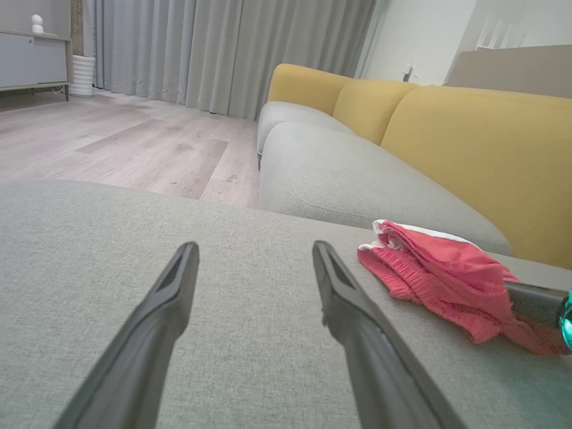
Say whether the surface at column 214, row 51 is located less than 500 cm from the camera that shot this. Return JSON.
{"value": true}

